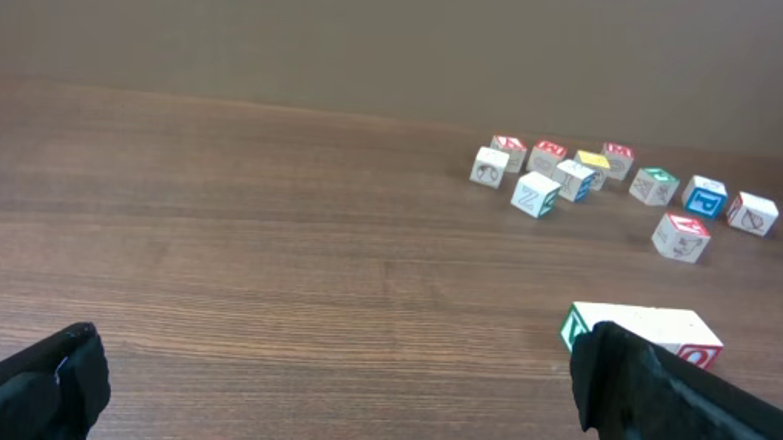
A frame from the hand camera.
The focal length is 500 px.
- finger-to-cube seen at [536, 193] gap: 414 millimeters
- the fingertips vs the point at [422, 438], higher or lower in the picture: higher
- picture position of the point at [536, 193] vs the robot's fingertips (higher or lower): higher
